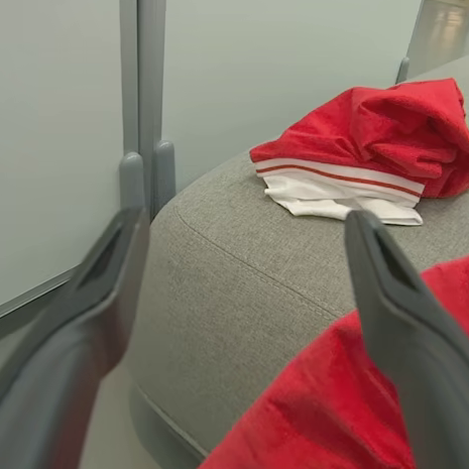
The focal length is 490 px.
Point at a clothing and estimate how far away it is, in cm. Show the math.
Position in the image: (377, 150)
Endpoints: (273, 197), (466, 127)
Size in the image = √((466 - 273)² + (197 - 127)²) = 205 px
Actual size ≈ 16.6 cm
Depth = focal length · actual size / size in the image = 490 · 16.6 / 205 = 39.7 cm
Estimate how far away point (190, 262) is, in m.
0.433
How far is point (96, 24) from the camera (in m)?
0.610
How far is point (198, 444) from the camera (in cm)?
47.6
